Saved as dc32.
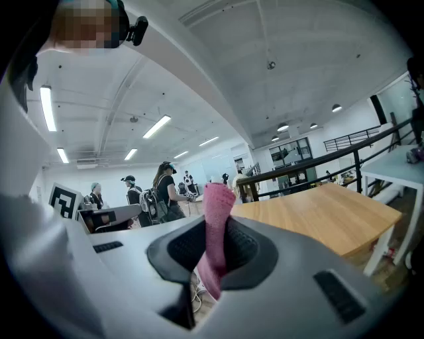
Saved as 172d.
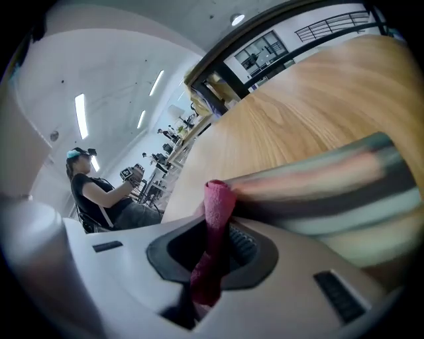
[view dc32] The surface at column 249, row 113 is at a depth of 396 centimeters.
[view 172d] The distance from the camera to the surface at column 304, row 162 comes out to 8 centimeters.
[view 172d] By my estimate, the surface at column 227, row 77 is 39 centimeters from the camera.
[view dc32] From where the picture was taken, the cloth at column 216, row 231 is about 9 centimeters away.
